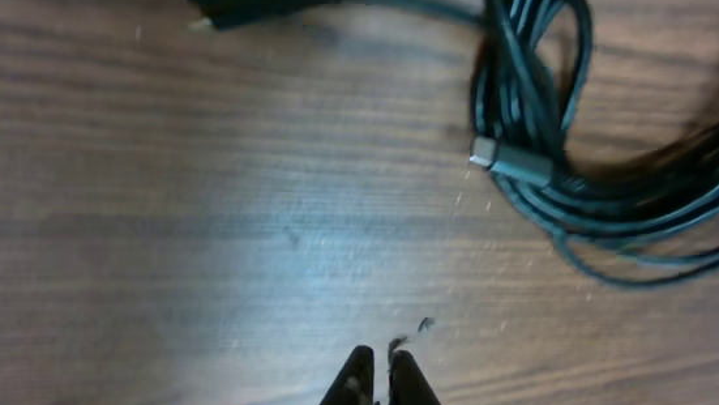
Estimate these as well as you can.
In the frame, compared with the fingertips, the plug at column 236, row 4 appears higher.
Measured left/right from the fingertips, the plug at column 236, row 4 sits 4.1 cm left.
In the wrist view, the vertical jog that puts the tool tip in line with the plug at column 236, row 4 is 7.4 cm up.
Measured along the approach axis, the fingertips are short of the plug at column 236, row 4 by 5.9 cm.
